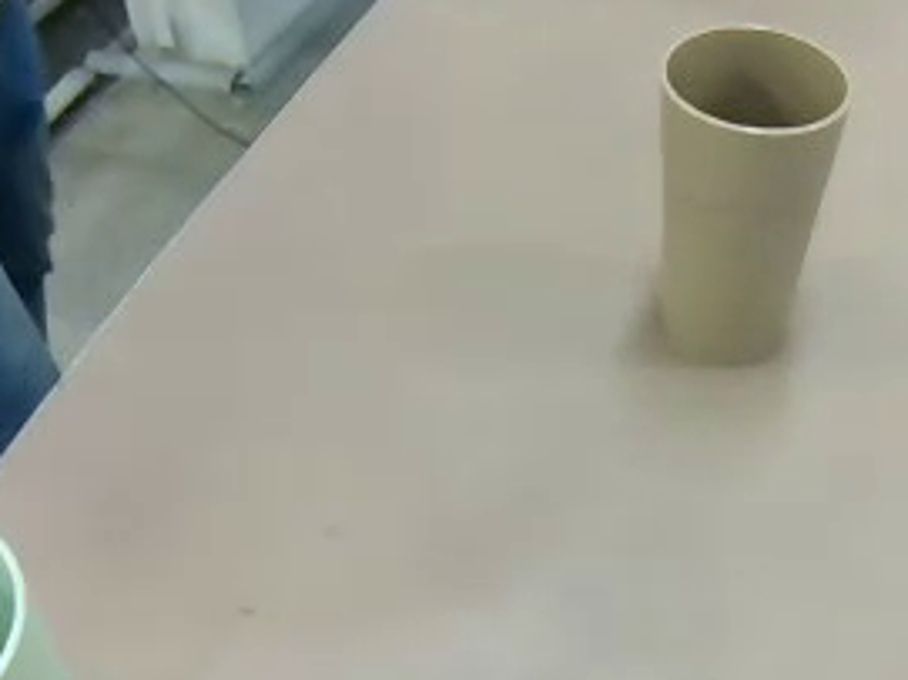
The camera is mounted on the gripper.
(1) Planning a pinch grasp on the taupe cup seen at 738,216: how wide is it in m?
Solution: 0.072 m
